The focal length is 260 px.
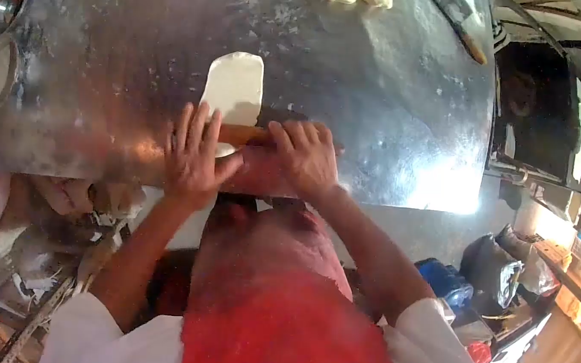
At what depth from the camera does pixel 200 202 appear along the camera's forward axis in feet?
1.29

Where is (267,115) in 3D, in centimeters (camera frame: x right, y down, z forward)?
(-3.8, -11.6, 45.2)

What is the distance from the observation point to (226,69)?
1.360ft

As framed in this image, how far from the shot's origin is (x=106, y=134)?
0.40 m

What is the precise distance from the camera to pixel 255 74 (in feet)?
1.39

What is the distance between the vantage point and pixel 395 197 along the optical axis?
53.0 centimetres

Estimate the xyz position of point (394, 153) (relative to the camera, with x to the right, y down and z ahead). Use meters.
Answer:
(0.212, -0.057, 0.503)

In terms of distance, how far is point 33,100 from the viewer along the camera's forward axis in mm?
353

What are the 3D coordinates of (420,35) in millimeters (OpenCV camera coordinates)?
(285, -301, 439)

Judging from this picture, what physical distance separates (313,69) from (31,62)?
628 mm

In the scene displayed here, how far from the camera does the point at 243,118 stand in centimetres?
43.9

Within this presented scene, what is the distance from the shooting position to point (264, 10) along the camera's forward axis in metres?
0.40

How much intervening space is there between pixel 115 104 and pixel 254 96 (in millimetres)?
266

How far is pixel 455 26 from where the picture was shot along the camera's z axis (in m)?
0.44

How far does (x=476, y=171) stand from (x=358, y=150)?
0.34 m

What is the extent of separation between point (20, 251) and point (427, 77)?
1.36 metres

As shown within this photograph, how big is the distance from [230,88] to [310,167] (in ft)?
0.63
